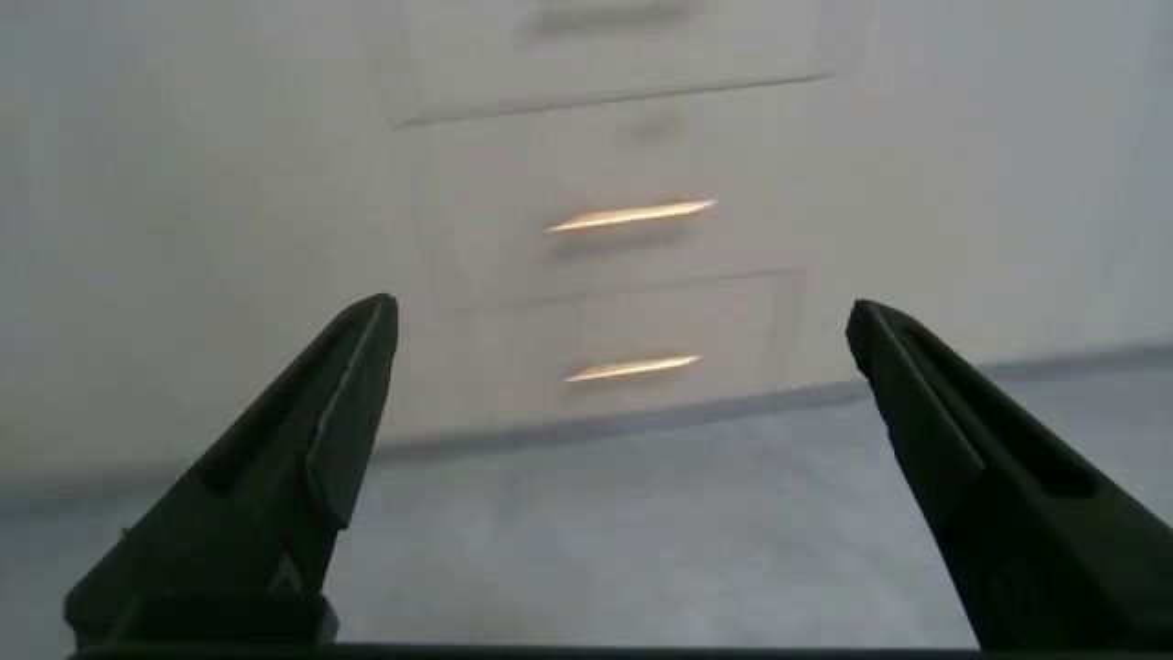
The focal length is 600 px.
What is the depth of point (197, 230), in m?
0.59
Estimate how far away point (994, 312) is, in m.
0.83
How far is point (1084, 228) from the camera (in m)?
0.74
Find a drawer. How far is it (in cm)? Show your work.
Position in the image: (719, 323)
Endpoints: (485, 370), (794, 329)
Size in pixels = sqrt((794 - 485)^2 + (370 - 329)^2) = 312 px
Physical size ≈ 41.1 cm
Depth = focal length * physical size / size in pixels = 600 * 41.1 / 312 = 79.0 cm
